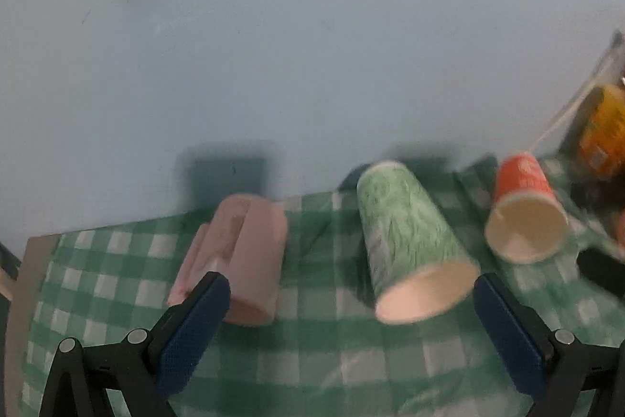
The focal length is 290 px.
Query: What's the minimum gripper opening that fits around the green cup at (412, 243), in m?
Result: Approximately 0.071 m.
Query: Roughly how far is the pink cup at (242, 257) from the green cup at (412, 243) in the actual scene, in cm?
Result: Approximately 12.3 cm.
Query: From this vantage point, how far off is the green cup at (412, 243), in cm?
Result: Approximately 20.4 cm.
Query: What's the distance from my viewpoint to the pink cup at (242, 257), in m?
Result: Approximately 0.197 m.
